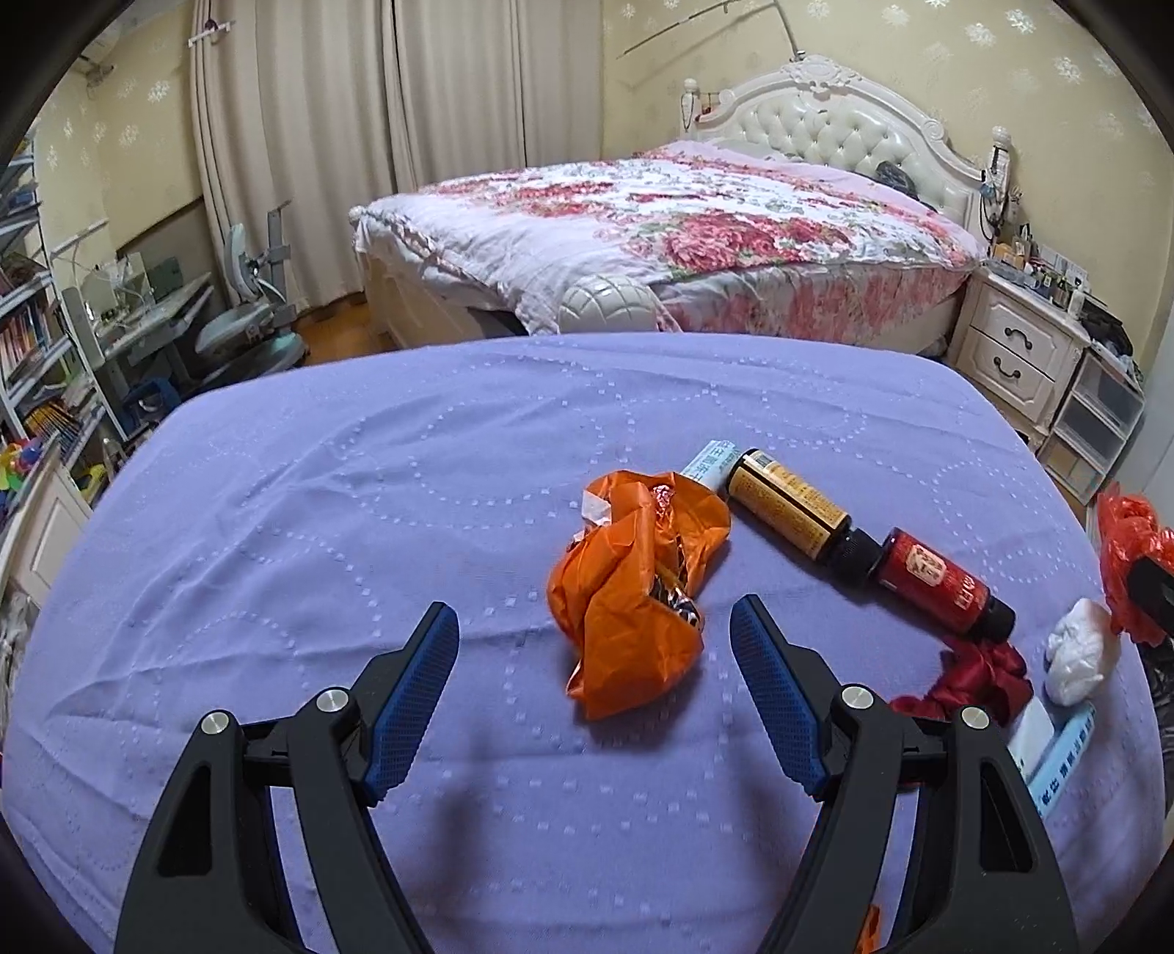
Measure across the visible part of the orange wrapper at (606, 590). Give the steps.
True size ~ 4.7 cm
Endpoints: (550, 577), (700, 612)
Size in pixels = sqrt((700 - 550)**2 + (612 - 577)**2) = 154 px
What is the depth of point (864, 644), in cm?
13.9
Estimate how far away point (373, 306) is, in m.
1.730
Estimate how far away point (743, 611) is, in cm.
10.5
